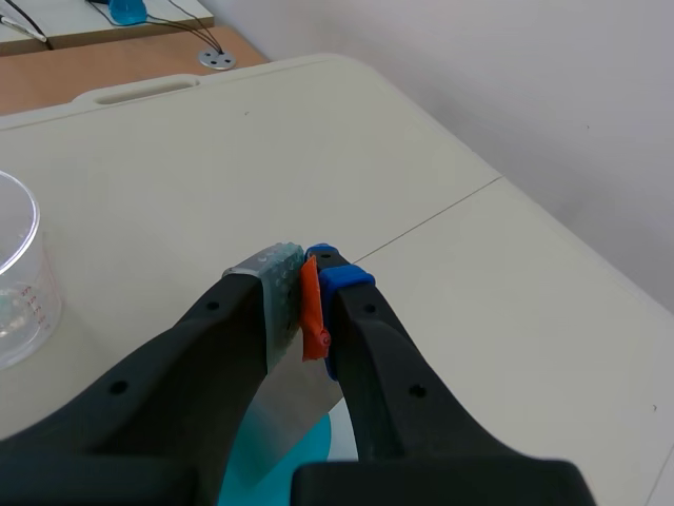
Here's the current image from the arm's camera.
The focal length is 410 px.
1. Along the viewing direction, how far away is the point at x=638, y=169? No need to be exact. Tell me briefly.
Maybe 19 inches.
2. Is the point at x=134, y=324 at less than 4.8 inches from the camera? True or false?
False
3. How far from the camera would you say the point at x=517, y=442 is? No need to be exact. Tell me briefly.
Estimated at 11 inches.
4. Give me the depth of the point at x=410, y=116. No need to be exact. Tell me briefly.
About 19 inches from the camera.
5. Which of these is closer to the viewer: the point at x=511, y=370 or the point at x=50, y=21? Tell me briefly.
The point at x=511, y=370 is nearer the lens.
